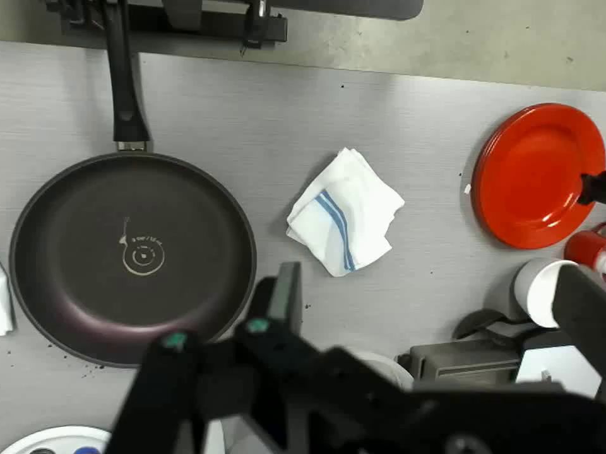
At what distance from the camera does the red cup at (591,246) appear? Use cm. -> About 78.8cm from the camera.
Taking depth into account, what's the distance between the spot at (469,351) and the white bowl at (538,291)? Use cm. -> I get 16.3cm.
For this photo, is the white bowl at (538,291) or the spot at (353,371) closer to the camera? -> I'd say the spot at (353,371).
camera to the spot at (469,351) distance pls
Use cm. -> It's 81.4cm away.
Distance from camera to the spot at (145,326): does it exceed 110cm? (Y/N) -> N
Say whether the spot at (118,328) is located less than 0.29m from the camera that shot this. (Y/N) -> N
